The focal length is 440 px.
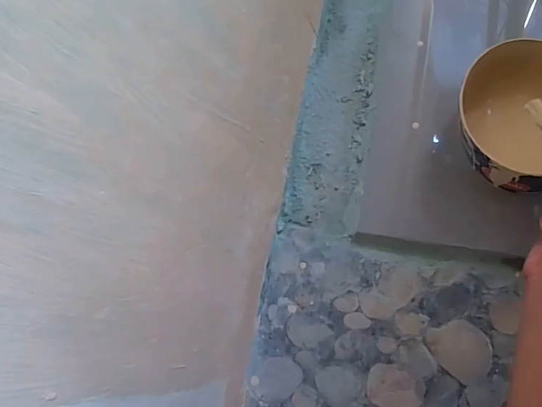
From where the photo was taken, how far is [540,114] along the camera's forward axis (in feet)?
1.32

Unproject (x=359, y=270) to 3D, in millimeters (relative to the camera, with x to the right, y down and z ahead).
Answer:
(120, 92, 595)

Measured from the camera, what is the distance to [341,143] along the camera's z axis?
649 mm

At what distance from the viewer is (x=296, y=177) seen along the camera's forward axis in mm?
661

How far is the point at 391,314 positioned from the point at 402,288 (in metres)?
0.04

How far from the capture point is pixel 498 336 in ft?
1.67

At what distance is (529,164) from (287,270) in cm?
40.5

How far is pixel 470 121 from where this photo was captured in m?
0.59

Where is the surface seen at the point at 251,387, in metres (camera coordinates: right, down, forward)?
(-0.033, 0.269, 0.613)

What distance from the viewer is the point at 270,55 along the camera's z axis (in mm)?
561

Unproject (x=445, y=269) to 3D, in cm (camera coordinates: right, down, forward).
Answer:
(23.2, 8.9, 55.6)

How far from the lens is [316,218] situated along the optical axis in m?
0.63

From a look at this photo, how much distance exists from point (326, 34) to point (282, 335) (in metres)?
0.48

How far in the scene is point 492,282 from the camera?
53.0 cm

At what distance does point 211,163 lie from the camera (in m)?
0.47
